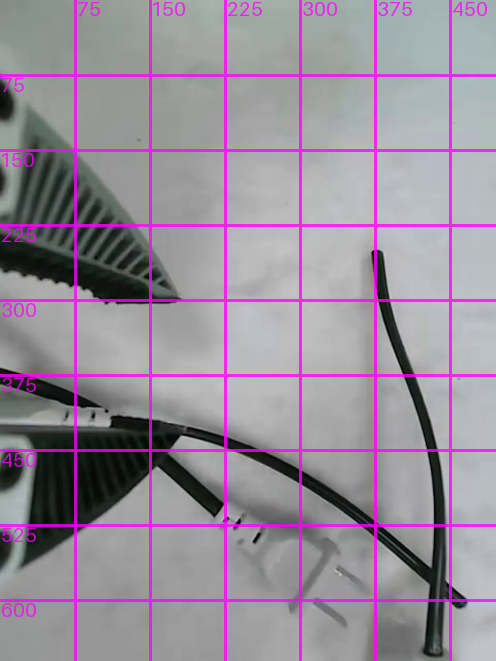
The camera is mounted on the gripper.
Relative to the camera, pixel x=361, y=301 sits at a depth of 17.1 centimetres.
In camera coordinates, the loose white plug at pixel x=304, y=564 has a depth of 15.1 centimetres.
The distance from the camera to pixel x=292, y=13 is 18.6 centimetres.
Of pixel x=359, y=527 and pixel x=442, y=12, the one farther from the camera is pixel x=442, y=12.
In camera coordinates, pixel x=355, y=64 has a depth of 18.6 centimetres.
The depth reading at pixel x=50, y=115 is 16.7 centimetres.
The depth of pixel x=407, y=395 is 16.7 centimetres.
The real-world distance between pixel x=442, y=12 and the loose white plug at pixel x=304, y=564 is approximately 22.2 centimetres.
